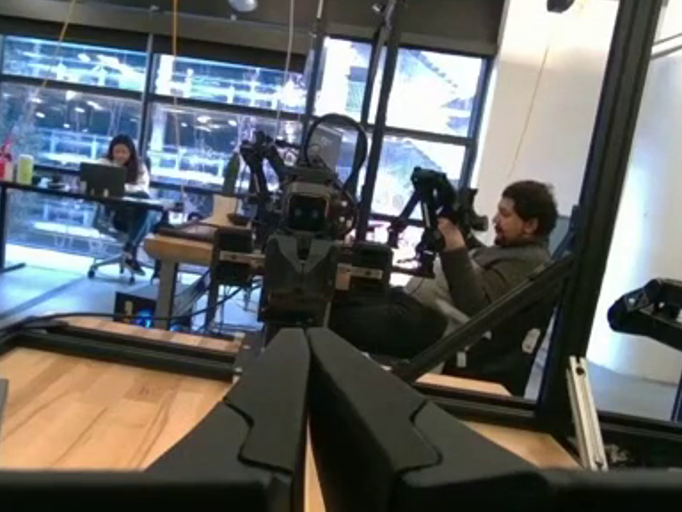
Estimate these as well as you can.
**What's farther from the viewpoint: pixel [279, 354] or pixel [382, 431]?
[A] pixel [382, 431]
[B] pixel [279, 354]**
B

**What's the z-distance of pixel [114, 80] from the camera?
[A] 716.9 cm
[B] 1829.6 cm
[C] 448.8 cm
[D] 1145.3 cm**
C

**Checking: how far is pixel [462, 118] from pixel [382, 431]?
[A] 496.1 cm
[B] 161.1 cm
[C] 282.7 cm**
A

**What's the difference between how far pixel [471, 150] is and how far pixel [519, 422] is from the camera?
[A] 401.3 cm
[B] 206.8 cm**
A

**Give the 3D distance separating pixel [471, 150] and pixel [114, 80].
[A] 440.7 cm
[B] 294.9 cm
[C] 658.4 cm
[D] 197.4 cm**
B

